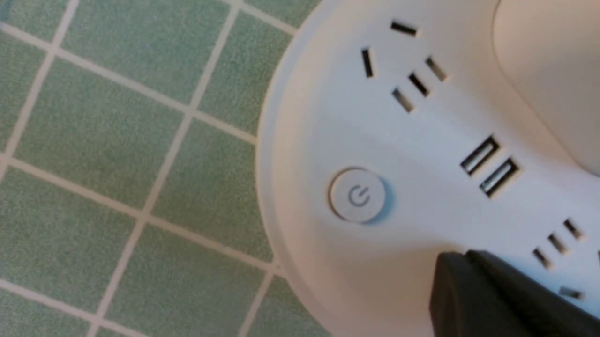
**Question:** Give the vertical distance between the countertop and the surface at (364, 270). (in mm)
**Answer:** Approximately 29 millimetres.

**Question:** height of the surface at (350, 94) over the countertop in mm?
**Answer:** Approximately 29 millimetres.

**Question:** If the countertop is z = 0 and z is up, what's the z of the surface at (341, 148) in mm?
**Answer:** Approximately 30 millimetres.

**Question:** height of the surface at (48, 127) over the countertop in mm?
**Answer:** Approximately 0 millimetres.

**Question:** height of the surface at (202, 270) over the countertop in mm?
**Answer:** Approximately 0 millimetres.

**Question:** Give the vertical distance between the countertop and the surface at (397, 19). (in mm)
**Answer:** Approximately 29 millimetres.

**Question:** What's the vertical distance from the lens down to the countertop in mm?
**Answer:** Approximately 144 millimetres.

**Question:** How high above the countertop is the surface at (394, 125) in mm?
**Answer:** Approximately 29 millimetres.

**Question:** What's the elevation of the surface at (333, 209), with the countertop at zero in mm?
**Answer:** Approximately 31 millimetres.

